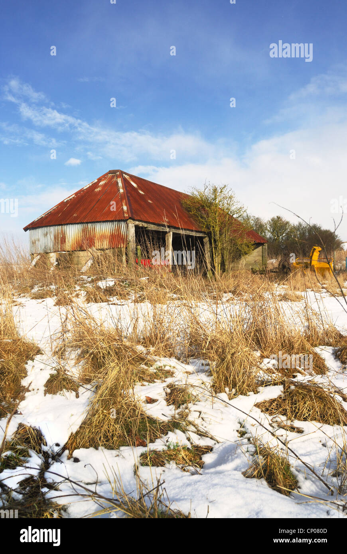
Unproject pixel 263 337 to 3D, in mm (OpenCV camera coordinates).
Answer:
(1179, 794, 4102)

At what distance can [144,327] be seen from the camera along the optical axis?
4.23m

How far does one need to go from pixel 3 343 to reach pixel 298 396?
3380 millimetres

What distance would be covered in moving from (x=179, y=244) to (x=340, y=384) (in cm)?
1669

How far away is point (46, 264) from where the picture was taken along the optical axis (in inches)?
554

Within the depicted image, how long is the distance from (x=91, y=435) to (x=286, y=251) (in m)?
21.1

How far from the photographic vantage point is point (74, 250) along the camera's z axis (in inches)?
545

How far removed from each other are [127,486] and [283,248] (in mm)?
28725

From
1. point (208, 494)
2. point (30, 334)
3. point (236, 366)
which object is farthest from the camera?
point (30, 334)

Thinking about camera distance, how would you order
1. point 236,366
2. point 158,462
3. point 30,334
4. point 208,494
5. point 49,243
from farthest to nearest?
point 49,243 > point 30,334 > point 236,366 > point 158,462 > point 208,494

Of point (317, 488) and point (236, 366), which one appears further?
point (236, 366)

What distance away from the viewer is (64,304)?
4.49 meters

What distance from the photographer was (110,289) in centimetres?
745

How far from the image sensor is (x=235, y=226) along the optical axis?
1731 centimetres

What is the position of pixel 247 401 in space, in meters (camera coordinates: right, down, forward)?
(0.74, 1.24, 3.13)

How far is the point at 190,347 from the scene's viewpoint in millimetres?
4145

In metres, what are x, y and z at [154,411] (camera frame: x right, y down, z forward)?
(-0.17, 1.25, 2.92)

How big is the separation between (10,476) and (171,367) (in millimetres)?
1990

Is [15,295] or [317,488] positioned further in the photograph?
[15,295]

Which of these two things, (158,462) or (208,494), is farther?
(158,462)

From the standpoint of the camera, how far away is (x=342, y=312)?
23.2 feet

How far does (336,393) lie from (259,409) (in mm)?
791

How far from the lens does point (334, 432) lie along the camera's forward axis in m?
2.66
